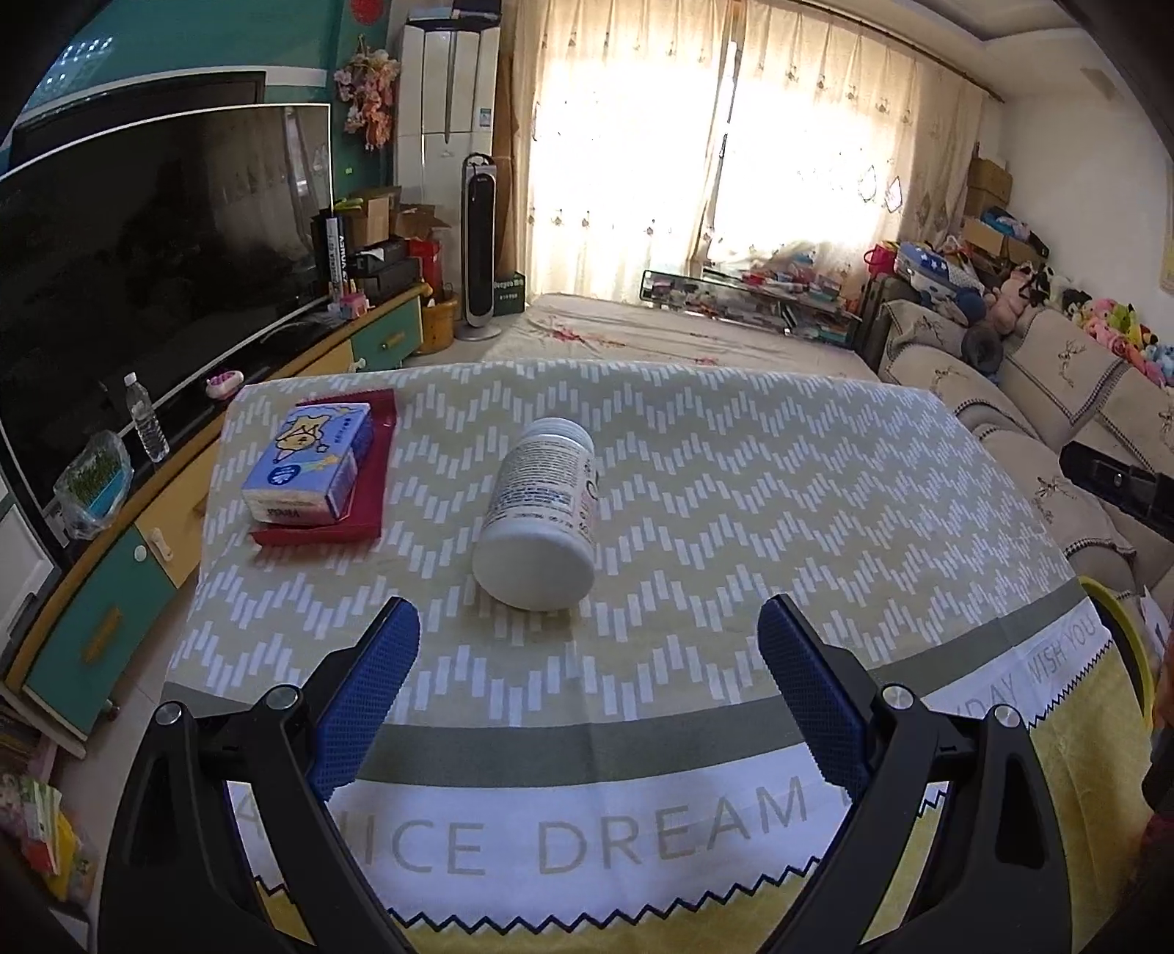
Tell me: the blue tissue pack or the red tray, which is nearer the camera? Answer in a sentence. The blue tissue pack is closer.
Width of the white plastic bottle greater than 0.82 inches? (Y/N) Y
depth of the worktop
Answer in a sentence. The worktop sits about 10.2 inches away.
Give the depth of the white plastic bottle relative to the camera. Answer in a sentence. The camera is 6.3 inches from the white plastic bottle.
